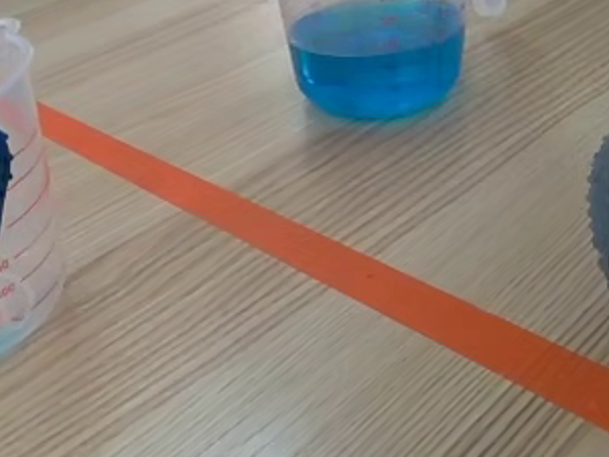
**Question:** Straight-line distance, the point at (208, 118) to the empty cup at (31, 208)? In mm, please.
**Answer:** 157 mm

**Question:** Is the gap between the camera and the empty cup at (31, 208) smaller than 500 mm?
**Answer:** yep

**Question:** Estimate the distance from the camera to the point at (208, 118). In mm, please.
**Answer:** 378 mm

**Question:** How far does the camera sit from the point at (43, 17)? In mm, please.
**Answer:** 551 mm

